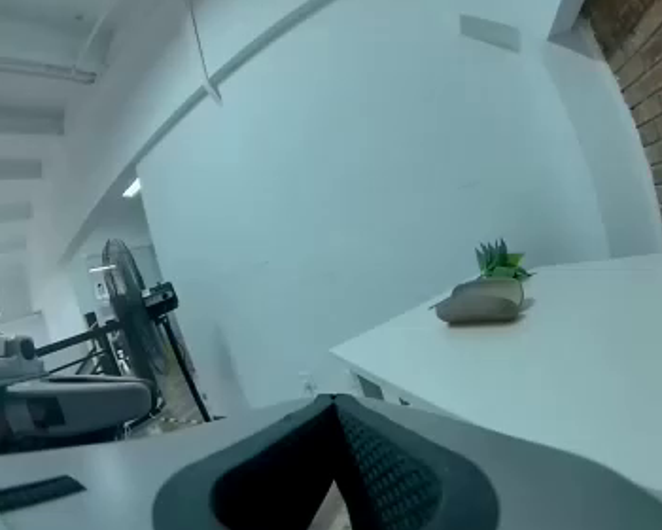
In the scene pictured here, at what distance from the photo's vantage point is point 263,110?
1303 mm

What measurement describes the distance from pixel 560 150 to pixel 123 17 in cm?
326.7

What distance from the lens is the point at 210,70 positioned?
136.0cm

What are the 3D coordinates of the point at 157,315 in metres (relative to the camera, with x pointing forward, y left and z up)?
(1.375, 0.915, -0.272)

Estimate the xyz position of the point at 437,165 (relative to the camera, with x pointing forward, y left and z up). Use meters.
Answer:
(1.004, -0.404, 0.374)

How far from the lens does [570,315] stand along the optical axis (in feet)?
1.33

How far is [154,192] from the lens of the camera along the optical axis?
5.995 ft

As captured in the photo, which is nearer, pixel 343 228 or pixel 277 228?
pixel 343 228

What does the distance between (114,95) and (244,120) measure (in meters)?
1.62

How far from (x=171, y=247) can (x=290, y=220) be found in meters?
1.04

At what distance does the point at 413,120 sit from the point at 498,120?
0.32m

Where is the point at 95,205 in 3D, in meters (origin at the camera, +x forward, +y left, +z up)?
(2.226, 2.233, 0.544)

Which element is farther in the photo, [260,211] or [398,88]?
[260,211]

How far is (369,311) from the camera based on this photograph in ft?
4.06

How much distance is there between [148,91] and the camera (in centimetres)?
164.1

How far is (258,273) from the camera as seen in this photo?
58.70 inches

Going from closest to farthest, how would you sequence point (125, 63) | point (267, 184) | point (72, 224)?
point (267, 184) → point (125, 63) → point (72, 224)

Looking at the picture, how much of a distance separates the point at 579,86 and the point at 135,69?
271.8 cm

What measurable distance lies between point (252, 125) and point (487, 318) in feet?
4.50

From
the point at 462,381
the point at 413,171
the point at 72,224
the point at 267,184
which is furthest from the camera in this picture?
the point at 72,224

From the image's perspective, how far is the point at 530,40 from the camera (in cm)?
66.3

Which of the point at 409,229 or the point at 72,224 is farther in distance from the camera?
the point at 72,224

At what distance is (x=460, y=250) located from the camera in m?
1.02
